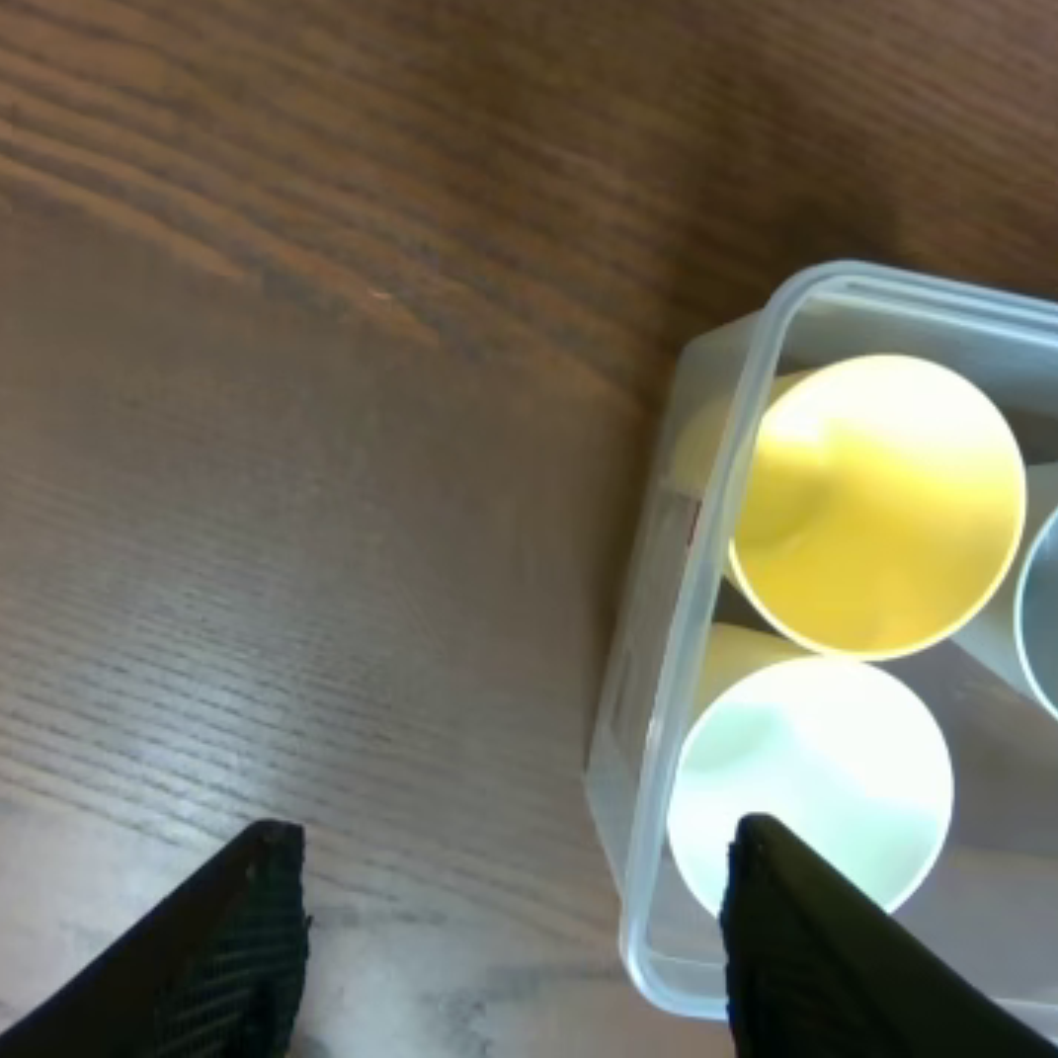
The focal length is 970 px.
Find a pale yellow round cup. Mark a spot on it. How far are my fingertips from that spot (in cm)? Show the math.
Where the fingertips would meet: at (485, 867), depth ≈ 9.5 cm
Pale yellow round cup: at (884, 499), depth ≈ 28.4 cm
Ahead = object depth − fingertip depth = 28.4 − 9.5 = 18.9 cm
Right of the fingertips ≈ 11.6 cm
Down from the fingertips ≈ -4.2 cm
Straight-line distance = √(ahead² + right² + down²) = √(18.9² + 11.6² + (-4.2)²) = 22.6 cm
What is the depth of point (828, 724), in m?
0.248
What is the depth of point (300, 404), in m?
0.300
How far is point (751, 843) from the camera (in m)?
0.085
